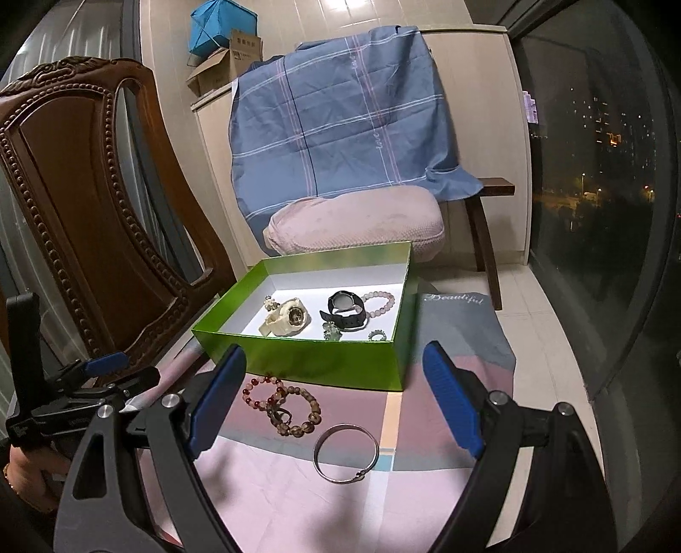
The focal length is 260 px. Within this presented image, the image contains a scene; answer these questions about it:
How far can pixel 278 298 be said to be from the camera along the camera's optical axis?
477 millimetres

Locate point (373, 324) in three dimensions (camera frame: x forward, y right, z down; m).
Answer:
(0.345, 0.050, 0.064)

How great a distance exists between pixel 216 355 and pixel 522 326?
94.7 cm

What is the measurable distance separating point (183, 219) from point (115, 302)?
191 mm

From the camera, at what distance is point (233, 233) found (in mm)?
1442

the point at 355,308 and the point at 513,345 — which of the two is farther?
the point at 513,345

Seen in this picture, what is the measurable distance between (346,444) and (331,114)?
1.073 m

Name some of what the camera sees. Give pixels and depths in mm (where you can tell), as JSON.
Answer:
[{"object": "pale bead bracelet", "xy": [383, 300]}, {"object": "green box", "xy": [315, 362], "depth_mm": 255}, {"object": "black watch", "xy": [346, 310]}, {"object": "cream watch", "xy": [286, 319], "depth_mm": 356}, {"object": "silver bangle", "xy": [346, 453]}, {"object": "carved wooden chair", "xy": [85, 204]}]

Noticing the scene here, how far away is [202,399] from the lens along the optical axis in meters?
0.074

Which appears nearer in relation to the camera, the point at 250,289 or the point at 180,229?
the point at 250,289

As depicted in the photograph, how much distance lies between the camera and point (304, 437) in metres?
0.222

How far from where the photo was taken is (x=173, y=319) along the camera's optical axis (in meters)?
0.340

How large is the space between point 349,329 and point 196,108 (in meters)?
1.464

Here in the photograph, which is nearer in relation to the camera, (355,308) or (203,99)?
(355,308)

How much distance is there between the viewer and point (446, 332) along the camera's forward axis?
28.8 cm

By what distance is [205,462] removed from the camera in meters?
0.204

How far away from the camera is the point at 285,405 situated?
0.862ft

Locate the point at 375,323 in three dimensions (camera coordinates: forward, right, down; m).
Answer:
(0.346, 0.052, 0.062)
